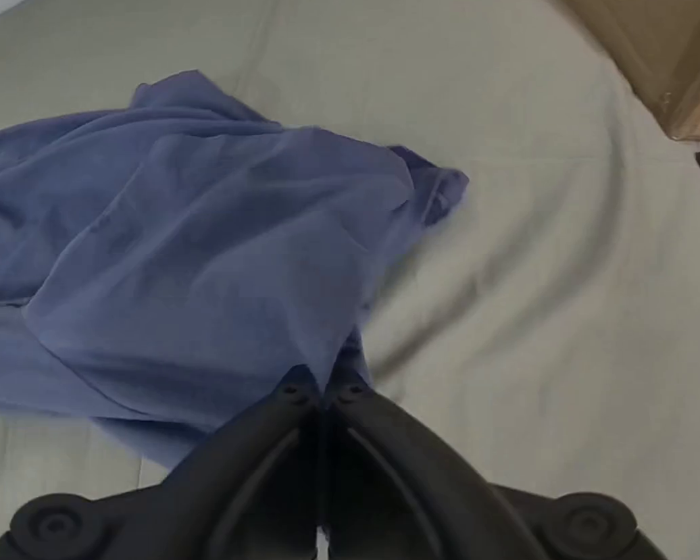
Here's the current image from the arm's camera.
[request] Find the distance between pixel [579, 101] and the camera. Answer in a sentence.
[reply] I'd say 25.6 centimeters.
[request] Estimate the distance that separates pixel [579, 101] and pixel [71, 78]. Tell me briefly.
[reply] ~50.1 centimeters
[request] How far from the camera would you say pixel [620, 105] is? Tell me briefly.
[reply] Depth: 25.4 centimeters.
[request] From where this photo was taken, how far away is pixel [446, 165]? Answer in a sentence.
[reply] That's 23.9 centimeters.
[request] Does pixel [413, 74] appear closer to the camera than pixel [560, 317] in this picture?
[reply] No
[request] How far does pixel [71, 78] lie from the point of view of this shot? Answer in a sentence.
[reply] The depth is 30.0 centimeters.
[request] Tell me the distance between the camera and pixel [146, 131]. Tell me briefly.
[reply] Roughly 22.4 centimeters from the viewpoint.
[request] what's the real distance pixel [560, 317] to pixel [446, 165]
Tell me briefly.
[reply] Somewhere around 12.0 centimeters.
